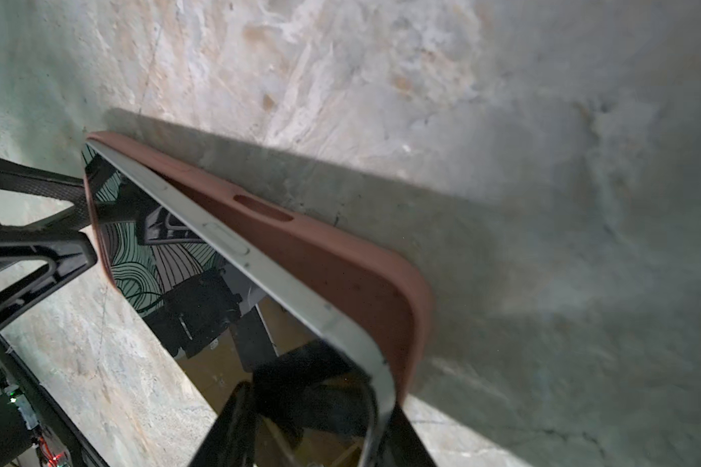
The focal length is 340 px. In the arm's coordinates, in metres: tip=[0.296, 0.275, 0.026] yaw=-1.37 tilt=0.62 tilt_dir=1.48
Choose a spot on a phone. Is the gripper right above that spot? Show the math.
Phone: at (229, 313)
Where the gripper would land: (305, 401)
Gap right in the image ≈ -0.018 m
Gap up in the image ≈ 0.024 m
Image right, in the arm's axes = (cos(yaw), sin(yaw)) = (cos(-1.37), sin(-1.37)) = (0.199, -0.980)
Image up, in the arm's axes = (-sin(yaw), cos(yaw)) = (0.980, 0.199)
Move = gap right · image right + gap up · image up = -0.018 · (0.199, -0.980) + 0.024 · (0.980, 0.199) = (0.020, 0.022) m
Goal = tip + move = (0.296, 0.275) + (0.020, 0.022) = (0.316, 0.297) m
Distance to move = √(0.020² + 0.022²) = 0.030 m
Lined up (within 0.02 m)? 0.030 ≥ 0.02, so no
